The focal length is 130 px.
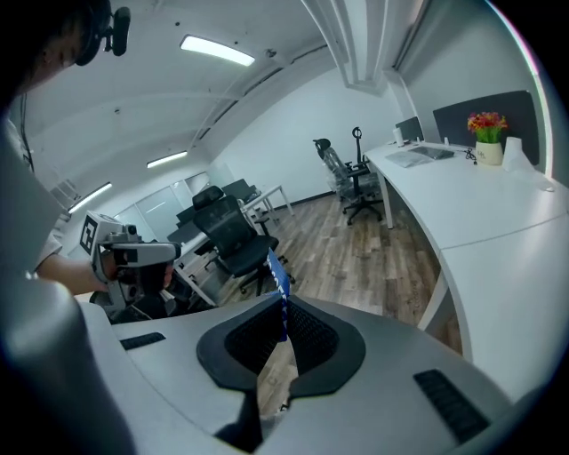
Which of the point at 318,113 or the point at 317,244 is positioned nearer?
the point at 317,244

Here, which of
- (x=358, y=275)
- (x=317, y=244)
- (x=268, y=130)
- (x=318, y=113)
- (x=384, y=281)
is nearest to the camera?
(x=384, y=281)

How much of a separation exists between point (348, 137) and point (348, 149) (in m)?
0.245

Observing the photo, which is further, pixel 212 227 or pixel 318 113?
pixel 318 113

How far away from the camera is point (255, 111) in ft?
8.573

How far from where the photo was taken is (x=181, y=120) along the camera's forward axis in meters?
2.325

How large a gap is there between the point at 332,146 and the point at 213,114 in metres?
3.370

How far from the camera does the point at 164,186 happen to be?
9.811 feet

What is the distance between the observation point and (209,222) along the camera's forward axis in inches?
50.52

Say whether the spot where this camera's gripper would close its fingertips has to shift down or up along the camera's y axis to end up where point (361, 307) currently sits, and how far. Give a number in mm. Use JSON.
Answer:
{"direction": "down", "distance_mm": 466}

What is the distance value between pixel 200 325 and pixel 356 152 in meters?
3.069

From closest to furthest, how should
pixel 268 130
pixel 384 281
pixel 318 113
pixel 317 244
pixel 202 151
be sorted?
pixel 384 281, pixel 317 244, pixel 318 113, pixel 268 130, pixel 202 151

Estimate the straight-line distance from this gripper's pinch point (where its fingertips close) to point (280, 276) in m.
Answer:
0.018

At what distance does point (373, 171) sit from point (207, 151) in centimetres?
494.1

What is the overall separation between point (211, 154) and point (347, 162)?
423.1 cm

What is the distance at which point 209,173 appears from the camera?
4424 mm

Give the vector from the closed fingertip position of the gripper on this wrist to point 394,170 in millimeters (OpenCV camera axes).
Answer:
(533, -338, 402)

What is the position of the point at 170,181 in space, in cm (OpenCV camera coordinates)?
(-335.7, -141.5, 314.4)

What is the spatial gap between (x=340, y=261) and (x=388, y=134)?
2525 millimetres

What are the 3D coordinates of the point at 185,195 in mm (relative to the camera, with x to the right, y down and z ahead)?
(-3066, -1076, 3563)

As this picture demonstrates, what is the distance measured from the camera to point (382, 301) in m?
0.703

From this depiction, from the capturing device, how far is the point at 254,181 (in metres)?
3.759

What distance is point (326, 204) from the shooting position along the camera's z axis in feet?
8.693

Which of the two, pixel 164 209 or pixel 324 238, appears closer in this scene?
pixel 324 238

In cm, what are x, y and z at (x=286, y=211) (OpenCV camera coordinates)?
(6.4, -50.0, 358.1)

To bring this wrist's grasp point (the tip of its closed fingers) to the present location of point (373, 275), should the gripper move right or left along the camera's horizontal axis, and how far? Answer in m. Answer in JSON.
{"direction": "right", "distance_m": 0.704}

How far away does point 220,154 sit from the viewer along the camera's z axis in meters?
3.736
